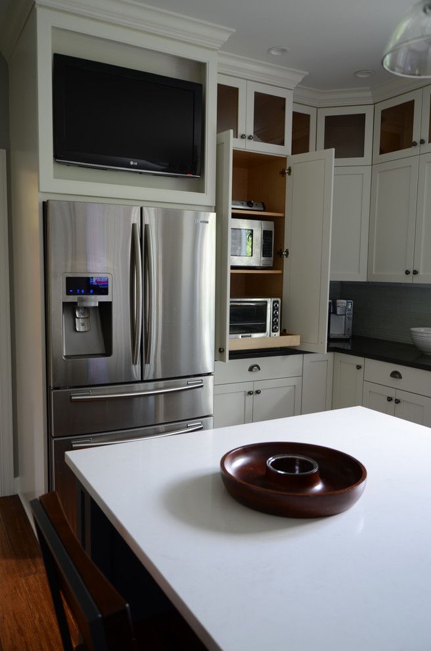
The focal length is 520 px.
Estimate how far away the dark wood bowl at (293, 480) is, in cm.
119.0
